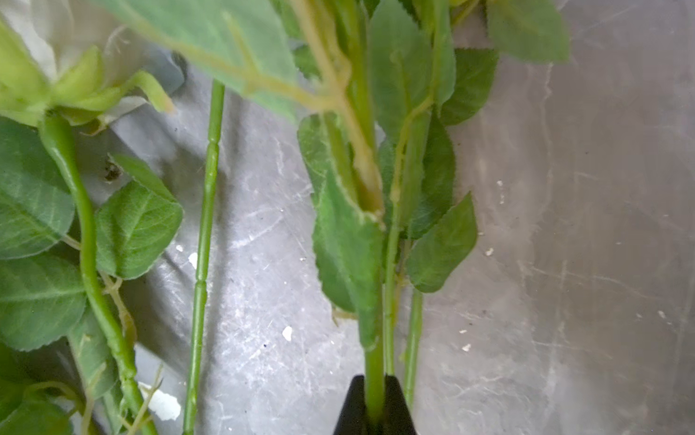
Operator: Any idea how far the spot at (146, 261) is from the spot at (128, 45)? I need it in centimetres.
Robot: 7.2
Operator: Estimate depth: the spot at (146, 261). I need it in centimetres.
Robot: 12.4
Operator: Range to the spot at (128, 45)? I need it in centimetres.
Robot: 11.6
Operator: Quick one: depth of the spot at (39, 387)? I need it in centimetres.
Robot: 14.3
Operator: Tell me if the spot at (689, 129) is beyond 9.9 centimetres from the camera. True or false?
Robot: true
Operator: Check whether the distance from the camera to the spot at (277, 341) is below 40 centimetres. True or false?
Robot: true
